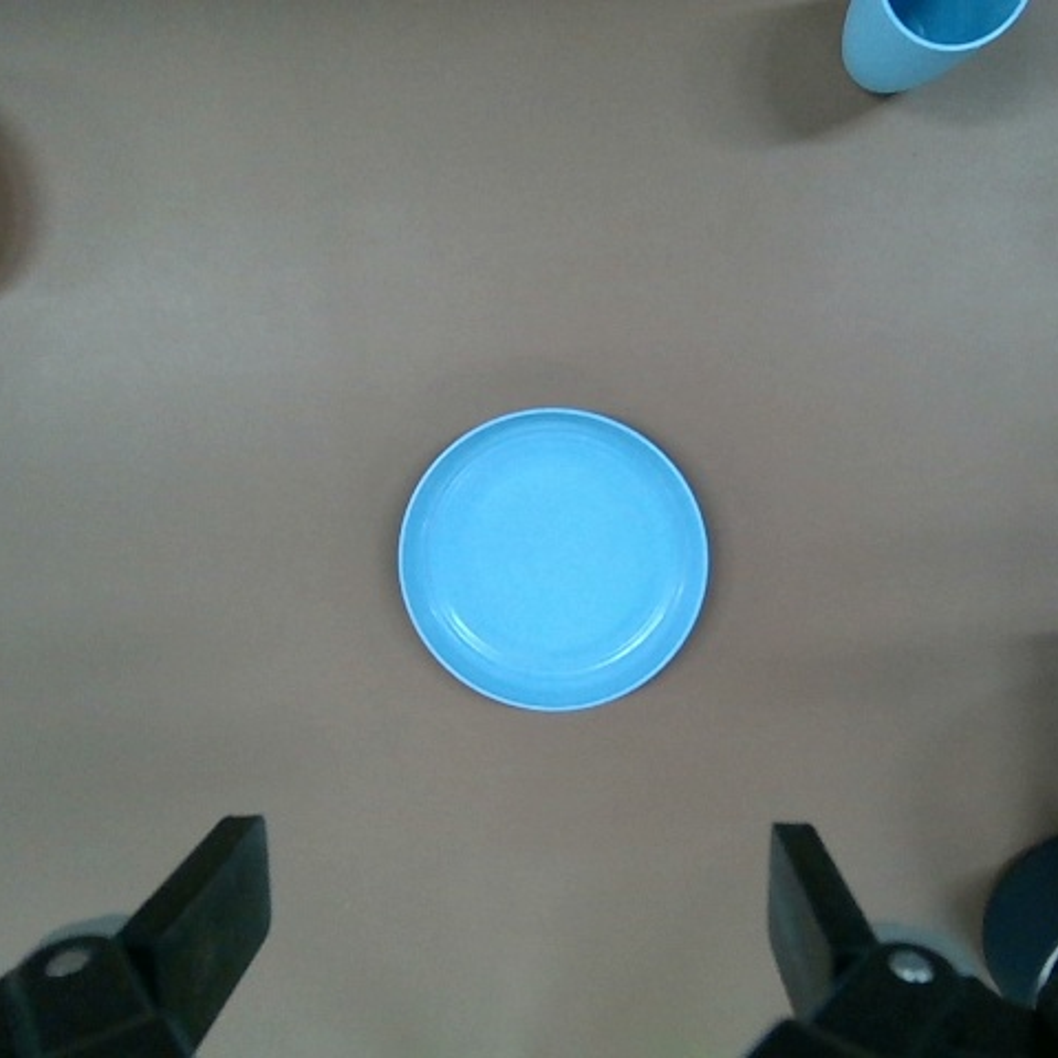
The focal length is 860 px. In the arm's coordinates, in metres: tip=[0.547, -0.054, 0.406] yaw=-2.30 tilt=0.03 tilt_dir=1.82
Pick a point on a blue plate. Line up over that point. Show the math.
Blue plate: at (556, 549)
Going straight down, the gripper lands at: (572, 536)
Offset right in the image: about -0.010 m
Offset up in the image: about -0.009 m
Image right, in the arm's axes = (cos(yaw), sin(yaw)) = (cos(-2.30), sin(-2.30)) = (-0.666, -0.746)
Image up, in the arm's axes = (-sin(yaw), cos(yaw)) = (0.746, -0.666)
Move = offset right * image right + offset up * image up = -0.010 * (-0.666, -0.746) + (-0.009) * (0.746, -0.666) = (0.000, 0.013) m
Goal = tip + move = (0.547, -0.054) + (0.000, 0.013) = (0.547, -0.041) m
Length of the move = sqrt(0.000^2 + 0.013^2) = 0.013 m
Lined up already (within 0.02 m)? 0.013 < 0.02, so yes
